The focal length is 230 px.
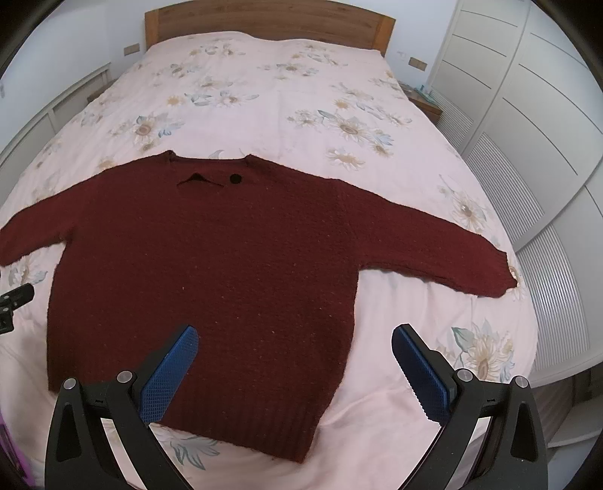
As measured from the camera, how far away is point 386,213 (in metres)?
0.386

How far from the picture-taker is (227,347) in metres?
0.252

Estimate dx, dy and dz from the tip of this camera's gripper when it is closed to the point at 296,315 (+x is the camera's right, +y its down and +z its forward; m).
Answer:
(-0.001, 0.036, 0.153)

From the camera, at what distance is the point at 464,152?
1194mm

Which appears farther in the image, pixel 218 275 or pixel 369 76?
pixel 369 76

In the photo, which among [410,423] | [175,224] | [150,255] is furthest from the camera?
[175,224]

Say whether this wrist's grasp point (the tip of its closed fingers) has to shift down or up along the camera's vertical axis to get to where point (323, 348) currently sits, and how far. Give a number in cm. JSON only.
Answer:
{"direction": "down", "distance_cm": 7.3}

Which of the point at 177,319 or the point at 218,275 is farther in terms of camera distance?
the point at 218,275

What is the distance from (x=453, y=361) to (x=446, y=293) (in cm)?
11.8

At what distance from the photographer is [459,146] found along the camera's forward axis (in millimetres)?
1231

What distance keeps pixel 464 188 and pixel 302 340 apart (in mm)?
614

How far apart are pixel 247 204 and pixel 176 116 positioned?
17.10 inches

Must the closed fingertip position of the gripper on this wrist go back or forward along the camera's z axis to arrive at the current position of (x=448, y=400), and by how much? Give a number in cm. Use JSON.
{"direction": "back", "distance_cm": 7.3}

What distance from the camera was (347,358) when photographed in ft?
0.880

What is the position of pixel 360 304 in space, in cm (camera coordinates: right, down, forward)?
(8.8, 6.6, 30.8)

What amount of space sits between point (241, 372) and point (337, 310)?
14.2 centimetres

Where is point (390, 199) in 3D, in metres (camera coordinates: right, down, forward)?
(0.184, -0.114, 0.423)

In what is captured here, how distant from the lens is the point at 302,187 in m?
0.386

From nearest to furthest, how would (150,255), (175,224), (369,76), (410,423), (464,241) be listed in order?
(410,423) < (150,255) < (175,224) < (464,241) < (369,76)

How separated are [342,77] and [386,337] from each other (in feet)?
3.660

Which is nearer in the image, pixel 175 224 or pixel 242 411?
pixel 242 411

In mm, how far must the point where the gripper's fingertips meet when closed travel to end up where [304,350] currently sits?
152

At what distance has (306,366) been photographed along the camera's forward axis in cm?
25.2

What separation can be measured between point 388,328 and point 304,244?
6.65 inches

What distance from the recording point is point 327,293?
29.9cm

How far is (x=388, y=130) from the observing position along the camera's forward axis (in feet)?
1.962

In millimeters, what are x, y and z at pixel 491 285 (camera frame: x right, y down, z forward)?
(404, 60, 354)
